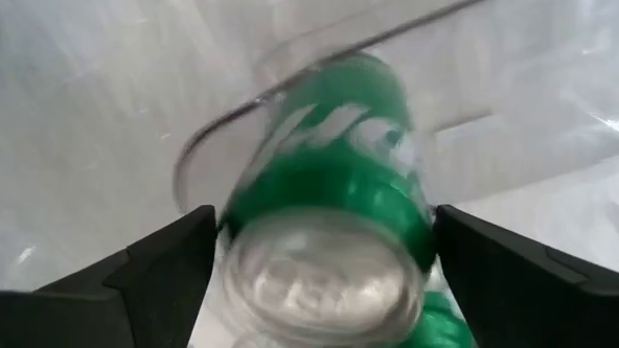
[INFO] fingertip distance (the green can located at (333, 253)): 0.015 m
